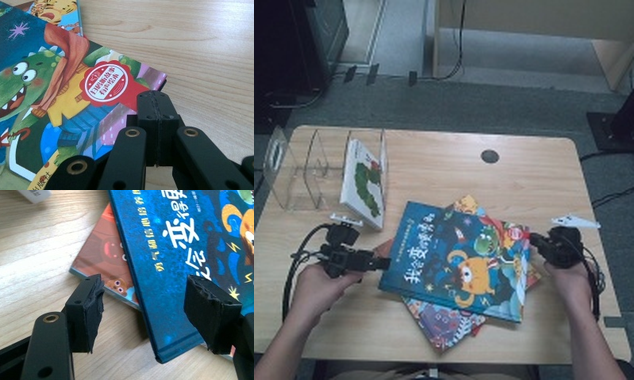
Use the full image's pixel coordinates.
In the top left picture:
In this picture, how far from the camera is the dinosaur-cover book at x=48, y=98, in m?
0.112 m
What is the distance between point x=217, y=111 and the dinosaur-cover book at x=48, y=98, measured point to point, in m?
0.117 m
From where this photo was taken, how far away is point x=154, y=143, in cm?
7.5 cm
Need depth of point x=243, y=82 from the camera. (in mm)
130 mm
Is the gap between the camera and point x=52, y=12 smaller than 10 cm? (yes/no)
No
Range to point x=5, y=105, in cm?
11.3 cm
